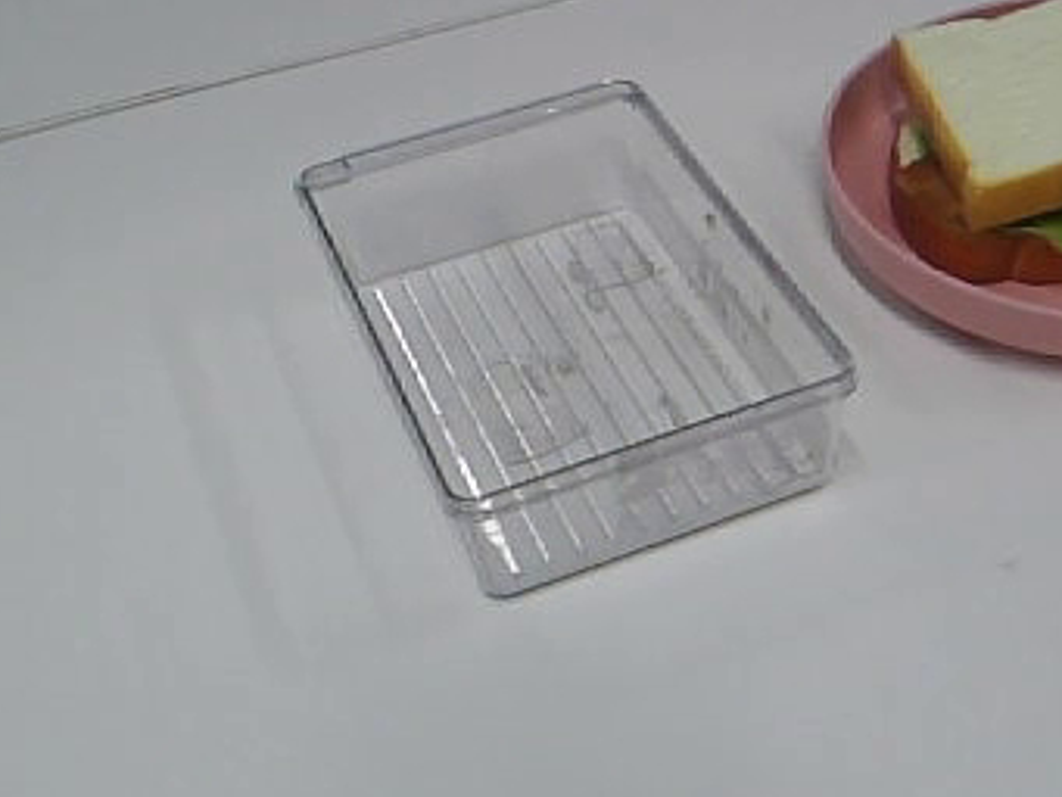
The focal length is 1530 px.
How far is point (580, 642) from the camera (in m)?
0.466
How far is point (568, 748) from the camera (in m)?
0.440
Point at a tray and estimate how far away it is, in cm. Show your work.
Location: (615, 375)
Edges: (400, 403), (756, 238)
Apparent size = sqrt((756 - 400)^2 + (403 - 238)^2) = 392 px
Physical size ≈ 13.7 cm
Depth = focal length * physical size / apparent size = 1530 * 13.7 / 392 = 53.5 cm
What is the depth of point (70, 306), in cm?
58.6
